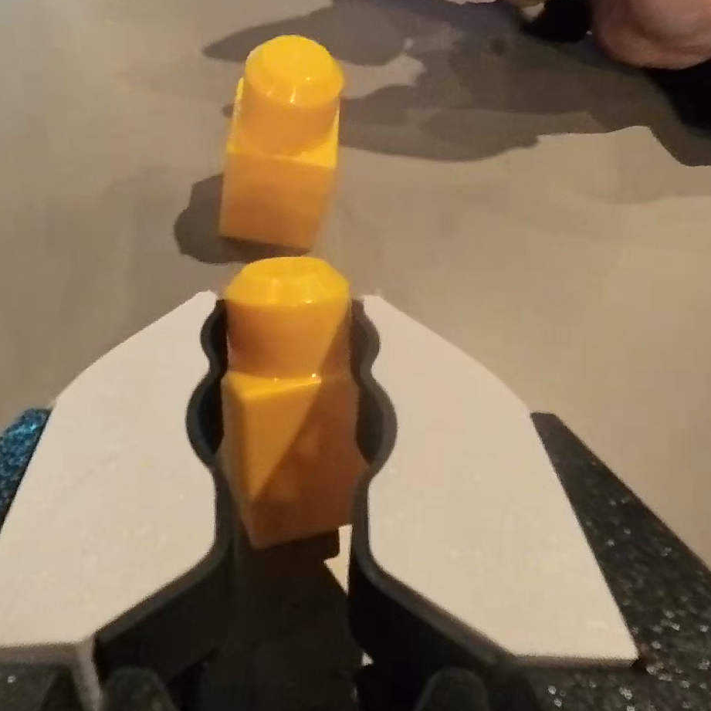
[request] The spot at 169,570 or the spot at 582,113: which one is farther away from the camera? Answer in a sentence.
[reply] Depth comparison of the spot at 169,570 and the spot at 582,113: the farther is the spot at 582,113.
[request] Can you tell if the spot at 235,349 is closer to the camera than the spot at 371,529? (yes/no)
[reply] no
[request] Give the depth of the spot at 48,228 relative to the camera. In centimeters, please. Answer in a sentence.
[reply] The estimated depth of the spot at 48,228 from the camera is 18.5cm.
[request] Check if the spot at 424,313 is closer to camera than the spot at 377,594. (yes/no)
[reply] no
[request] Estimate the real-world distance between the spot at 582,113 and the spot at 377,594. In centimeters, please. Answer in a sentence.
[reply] A string stretched from the spot at 582,113 to the spot at 377,594 would measure 25.7cm.
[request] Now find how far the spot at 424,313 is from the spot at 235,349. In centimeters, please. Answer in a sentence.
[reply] distance from the spot at 235,349 to the spot at 424,313 is roughly 8.9cm
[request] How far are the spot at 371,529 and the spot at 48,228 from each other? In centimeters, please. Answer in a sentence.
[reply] The distance separating the spot at 371,529 and the spot at 48,228 is roughly 15.9cm.
